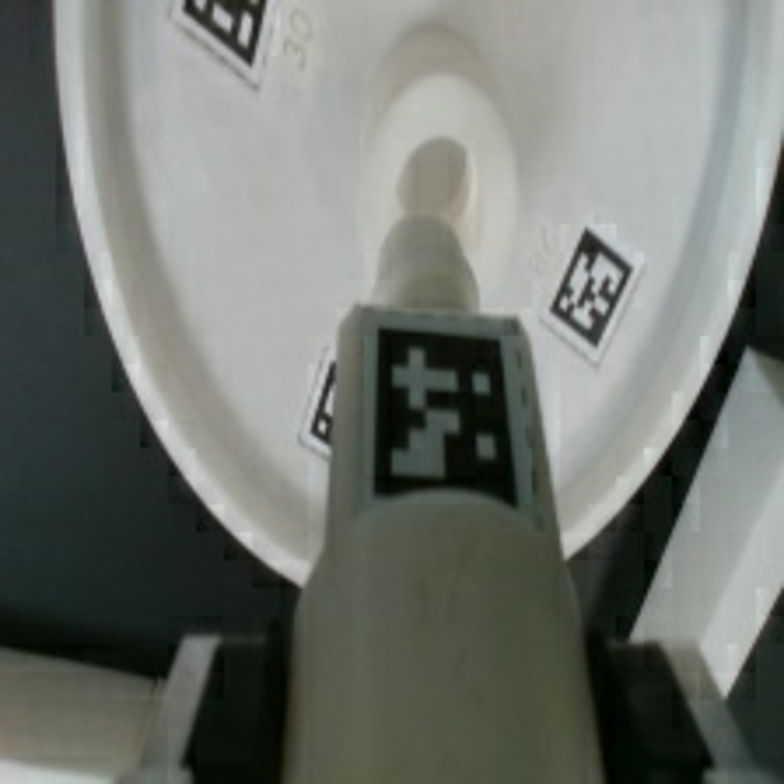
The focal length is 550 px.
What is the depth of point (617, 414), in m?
0.20
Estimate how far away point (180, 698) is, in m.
0.08
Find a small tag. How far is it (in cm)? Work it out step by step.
Location: (593, 292)
Edge pixels: (560, 280), (620, 310)
Size in the image = sqrt((620 - 560)^2 + (310 - 280)^2) = 67 px
Actual size ≈ 2.3 cm
Distance = focal length * actual size / size in the image = 550 * 2.3 / 67 = 18.9 cm
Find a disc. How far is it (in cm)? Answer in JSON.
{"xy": [239, 169], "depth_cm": 17.2}
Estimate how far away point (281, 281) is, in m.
0.18
